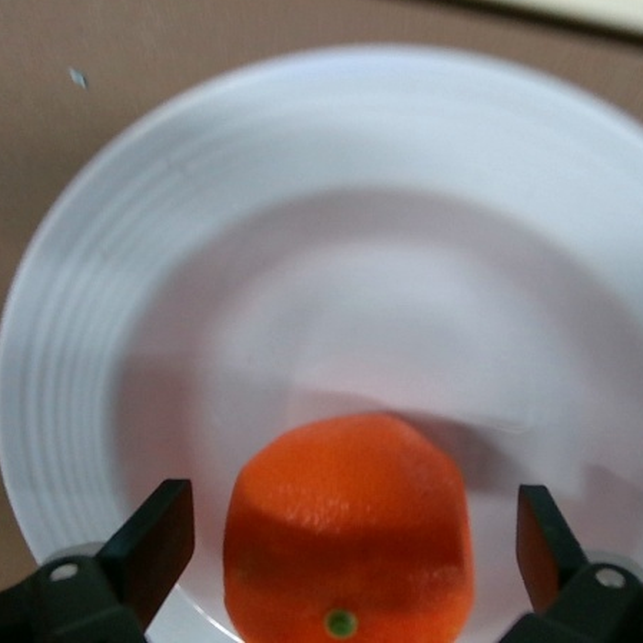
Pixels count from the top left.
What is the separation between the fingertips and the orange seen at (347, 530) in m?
About 0.031 m.
